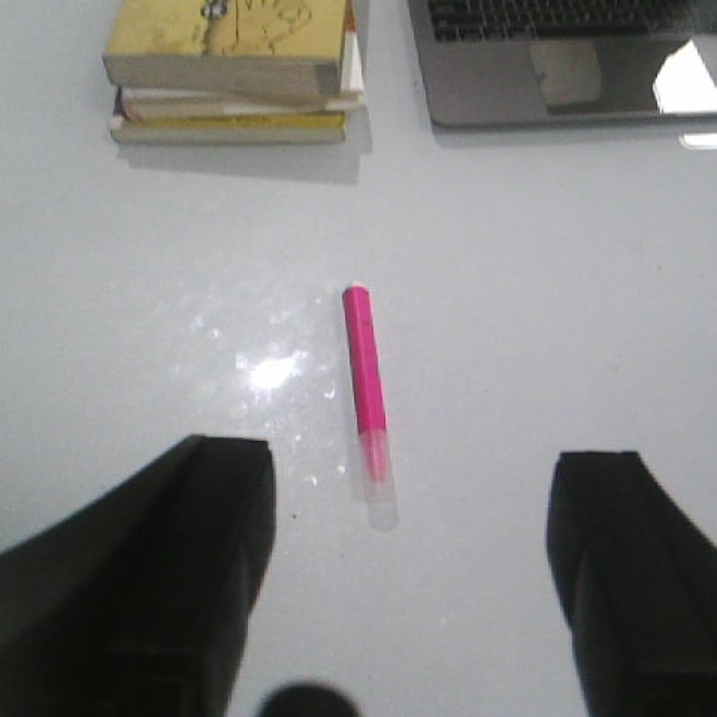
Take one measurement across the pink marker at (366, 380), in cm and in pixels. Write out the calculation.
True size ≈ 13.6 cm
Opposite edges: (355, 285), (383, 526)
Apparent size = sqrt((383 - 355)^2 + (526 - 285)^2) = 243 px
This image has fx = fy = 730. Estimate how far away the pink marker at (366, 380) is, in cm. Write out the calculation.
Distance from the camera = focal length * true size / apparent size = 730 * 13.6 / 243 = 40.9 cm
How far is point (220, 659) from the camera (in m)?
0.084
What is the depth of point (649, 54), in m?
0.567
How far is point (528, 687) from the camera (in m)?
0.331
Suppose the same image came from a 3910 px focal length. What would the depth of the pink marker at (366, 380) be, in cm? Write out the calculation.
Distance from the camera = focal length * true size / apparent size = 3910 * 13.6 / 243 = 218.8 cm
